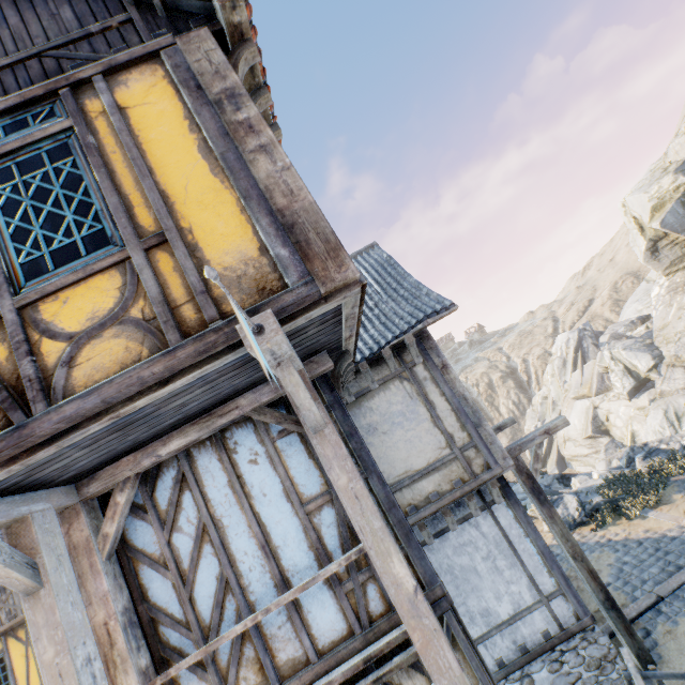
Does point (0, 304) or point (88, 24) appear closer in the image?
point (0, 304)

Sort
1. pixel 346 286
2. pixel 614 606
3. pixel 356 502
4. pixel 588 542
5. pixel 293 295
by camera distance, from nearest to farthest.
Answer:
pixel 293 295 < pixel 346 286 < pixel 356 502 < pixel 614 606 < pixel 588 542

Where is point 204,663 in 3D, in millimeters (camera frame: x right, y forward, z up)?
(-1429, 3559, -3331)

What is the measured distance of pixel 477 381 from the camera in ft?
194

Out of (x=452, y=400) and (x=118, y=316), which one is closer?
(x=118, y=316)

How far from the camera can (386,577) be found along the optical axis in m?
2.93

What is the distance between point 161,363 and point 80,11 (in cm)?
401

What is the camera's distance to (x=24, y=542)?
9.86 feet

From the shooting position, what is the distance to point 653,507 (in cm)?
961

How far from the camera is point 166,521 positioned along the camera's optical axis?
154 inches

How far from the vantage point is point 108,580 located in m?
3.49

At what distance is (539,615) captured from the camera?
243 inches

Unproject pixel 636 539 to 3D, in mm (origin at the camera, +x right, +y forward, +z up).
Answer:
(7573, 8828, -5090)

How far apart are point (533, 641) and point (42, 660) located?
23.8ft

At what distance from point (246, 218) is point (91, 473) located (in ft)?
10.8

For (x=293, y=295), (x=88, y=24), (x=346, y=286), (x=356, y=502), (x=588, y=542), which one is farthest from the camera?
(x=588, y=542)

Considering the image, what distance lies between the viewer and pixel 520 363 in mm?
54781

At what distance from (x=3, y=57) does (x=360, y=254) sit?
721cm

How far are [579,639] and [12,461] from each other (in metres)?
8.49

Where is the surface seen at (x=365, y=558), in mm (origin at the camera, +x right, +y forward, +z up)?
(258, 3838, -2417)

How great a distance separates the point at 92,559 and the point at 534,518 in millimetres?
13669

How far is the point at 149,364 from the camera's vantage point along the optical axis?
2428 mm

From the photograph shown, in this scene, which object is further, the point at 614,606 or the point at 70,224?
the point at 614,606
